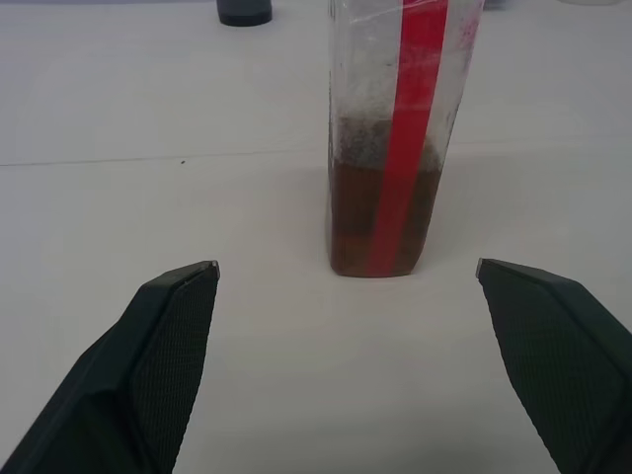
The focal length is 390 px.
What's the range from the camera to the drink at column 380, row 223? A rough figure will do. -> approx. 17 centimetres
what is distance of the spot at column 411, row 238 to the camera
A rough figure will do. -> approx. 17 centimetres
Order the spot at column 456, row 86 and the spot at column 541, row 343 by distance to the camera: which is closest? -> the spot at column 541, row 343
